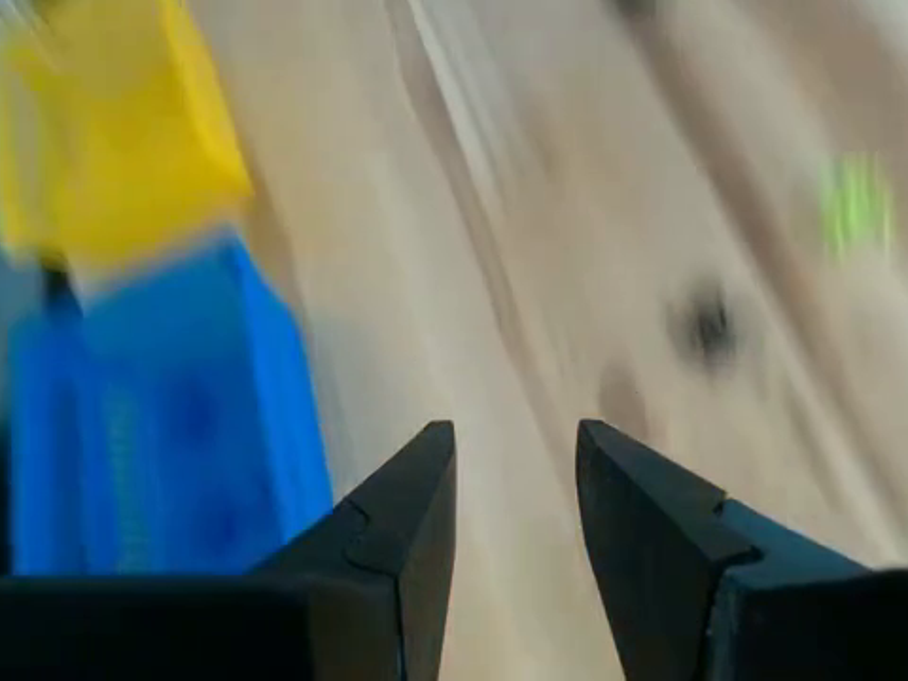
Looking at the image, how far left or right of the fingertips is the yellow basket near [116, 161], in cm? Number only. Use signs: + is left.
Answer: 21.3
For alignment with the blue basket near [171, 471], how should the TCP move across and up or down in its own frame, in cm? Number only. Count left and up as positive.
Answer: (14.6, -10.0)
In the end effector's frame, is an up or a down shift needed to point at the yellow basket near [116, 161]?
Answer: up
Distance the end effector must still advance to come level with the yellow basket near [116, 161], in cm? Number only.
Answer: 27.1
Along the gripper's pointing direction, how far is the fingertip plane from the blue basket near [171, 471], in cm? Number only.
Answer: 14.5
